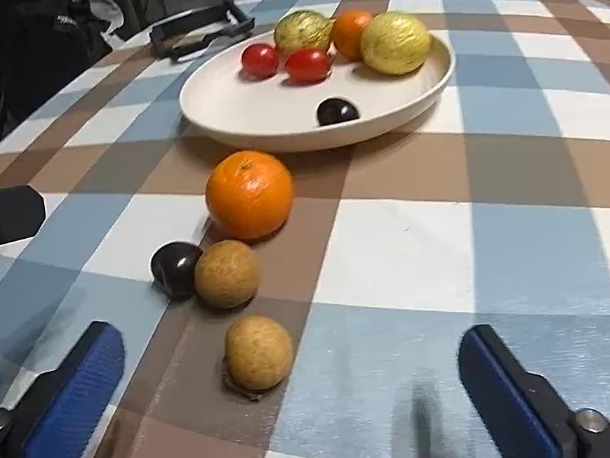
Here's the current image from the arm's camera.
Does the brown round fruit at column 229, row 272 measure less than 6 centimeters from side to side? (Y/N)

Y

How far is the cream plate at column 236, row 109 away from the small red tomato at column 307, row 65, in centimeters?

Around 6.5 centimeters.

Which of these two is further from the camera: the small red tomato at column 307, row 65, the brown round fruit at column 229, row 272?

The small red tomato is further.

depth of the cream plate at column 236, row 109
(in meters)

Its depth is about 0.326 meters.

